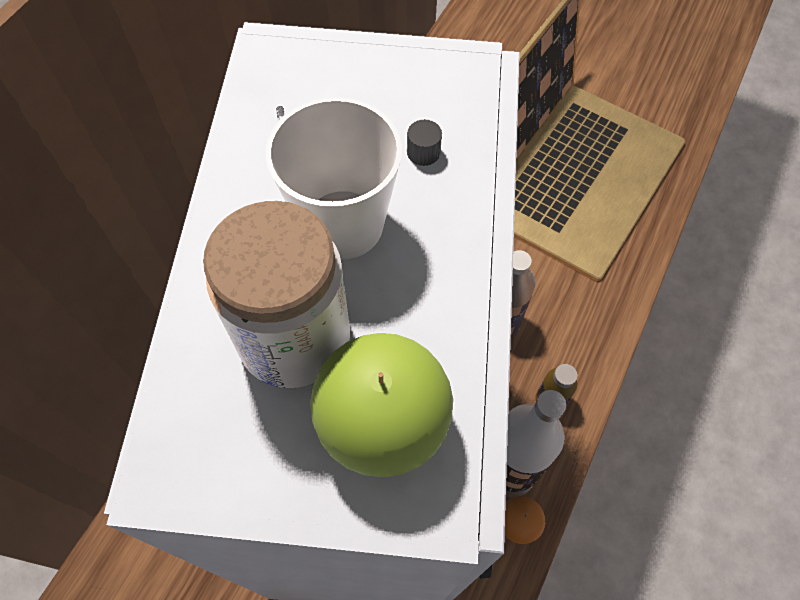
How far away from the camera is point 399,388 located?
0.36 m

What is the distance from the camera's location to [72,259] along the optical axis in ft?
3.63

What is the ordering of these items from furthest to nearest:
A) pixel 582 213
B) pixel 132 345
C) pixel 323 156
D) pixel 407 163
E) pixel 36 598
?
pixel 36 598 > pixel 132 345 > pixel 582 213 > pixel 407 163 > pixel 323 156

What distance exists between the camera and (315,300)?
1.169 ft

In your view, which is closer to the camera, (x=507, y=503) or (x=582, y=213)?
(x=507, y=503)

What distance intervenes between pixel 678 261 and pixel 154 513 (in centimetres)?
198.6

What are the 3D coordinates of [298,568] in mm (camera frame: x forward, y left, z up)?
(519, 74, -197)

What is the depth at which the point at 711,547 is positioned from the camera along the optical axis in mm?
1754

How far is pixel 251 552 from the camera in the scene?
45.5cm

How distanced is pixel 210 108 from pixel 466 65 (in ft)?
2.74

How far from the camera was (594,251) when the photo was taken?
1.16 metres

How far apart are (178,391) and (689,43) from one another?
51.37 inches

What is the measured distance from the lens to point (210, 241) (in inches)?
14.20

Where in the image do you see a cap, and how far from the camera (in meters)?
[424,142], 0.499 meters

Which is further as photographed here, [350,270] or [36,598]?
[36,598]

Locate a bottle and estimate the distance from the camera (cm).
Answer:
(533, 441), 79.8 cm

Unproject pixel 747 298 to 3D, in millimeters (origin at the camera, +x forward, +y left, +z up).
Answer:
(2066, -1013, 4)

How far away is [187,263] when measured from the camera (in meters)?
0.48

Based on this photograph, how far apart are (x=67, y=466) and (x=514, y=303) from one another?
3.051 feet
